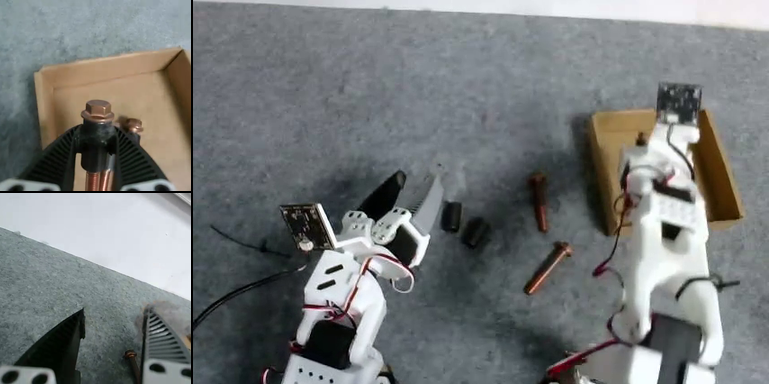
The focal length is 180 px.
(1) Please tell me the depth of the spot at pixel x=190, y=41 as seen from the camera.
A. 6 inches
B. 3 inches
C. 10 inches
Solution: C
(2) How far off is the sleeved bolt at x=97, y=111 from whoever took this picture?
A. 3 inches
B. 6 inches
C. 2 inches
D. 5 inches
Solution: D
(3) the depth at the cardboard box at x=73, y=75?
A. 8 inches
B. 4 inches
C. 1 inch
D. 2 inches
Solution: A
(4) Compute the depth of the spot at pixel x=15, y=59 in camera coordinates.
A. 9 inches
B. 2 inches
C. 1 inch
D. 4 inches
Solution: A
(5) For this image, determine the depth of the spot at pixel x=50, y=70.
A. 7 inches
B. 11 inches
Solution: A
(6) Depth to the spot at pixel x=28, y=64, please.
A. 29 inches
B. 13 inches
C. 9 inches
D. 19 inches
Solution: C
(7) How far is the spot at pixel x=43, y=33 from where the picture was taken?
A. 2 inches
B. 1 inch
C. 4 inches
D. 9 inches
Solution: D
(8) Give me the direct distance from the cardboard box at x=73, y=75 to the sleeved bolt at x=97, y=111.
A. 7 inches
B. 2 inches
C. 3 inches
Solution: C
